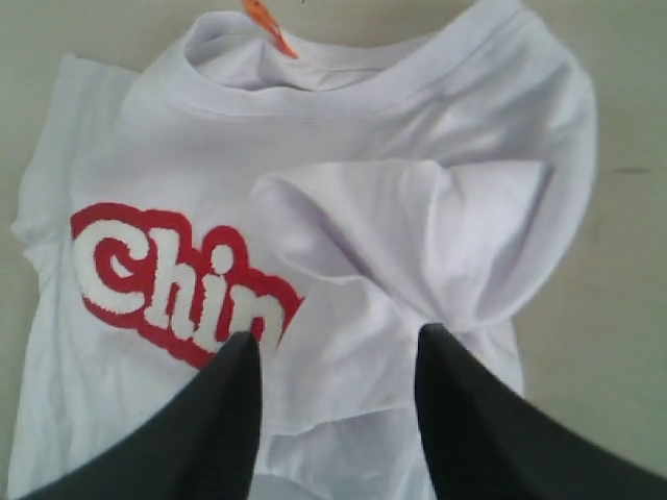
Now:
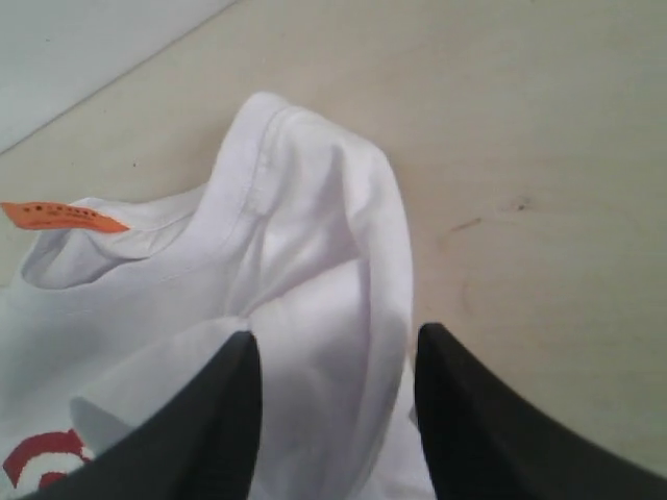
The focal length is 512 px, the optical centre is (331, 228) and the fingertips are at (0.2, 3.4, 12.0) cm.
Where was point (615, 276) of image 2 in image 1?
out of view
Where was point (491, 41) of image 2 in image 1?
out of view
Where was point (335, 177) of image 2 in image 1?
[544, 87]
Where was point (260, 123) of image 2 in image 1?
[504, 13]
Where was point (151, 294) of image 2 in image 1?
[306, 123]
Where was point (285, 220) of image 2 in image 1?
[471, 106]
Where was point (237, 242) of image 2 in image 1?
[403, 109]
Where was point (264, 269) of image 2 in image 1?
[427, 142]
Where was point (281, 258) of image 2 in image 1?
[449, 139]
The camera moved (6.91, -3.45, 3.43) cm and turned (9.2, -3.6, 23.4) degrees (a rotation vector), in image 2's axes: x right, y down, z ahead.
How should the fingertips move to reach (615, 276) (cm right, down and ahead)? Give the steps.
In image 1: out of view, so can't triangulate
Depth ≈ 12.6 cm
Right of the camera = (x - centre x) · depth / focal length = (615 - 331) · 12.6 / 512 = 7.0 cm
Down from the camera = (y - centre y) · depth / focal length = (276 - 228) · 12.6 / 512 = 1.2 cm
Offset = (right, down, depth) - fingertips = (7.0, 1.2, 12.6) - (0.2, 3.4, 12.0) = (6.8, -2.2, 0.6) cm
Between the fingers? no
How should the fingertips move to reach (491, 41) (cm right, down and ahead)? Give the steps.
In image 1: out of view, so can't triangulate
Depth ≈ 14.5 cm
Right of the camera = (x - centre x) · depth / focal length = (491 - 331) · 14.5 / 512 = 4.5 cm
Down from the camera = (y - centre y) · depth / focal length = (41 - 228) · 14.5 / 512 = -5.3 cm
Offset = (right, down, depth) - fingertips = (4.5, -5.3, 14.5) - (0.2, 3.4, 12.0) = (4.3, -8.7, 2.5) cm
Between the fingers? no
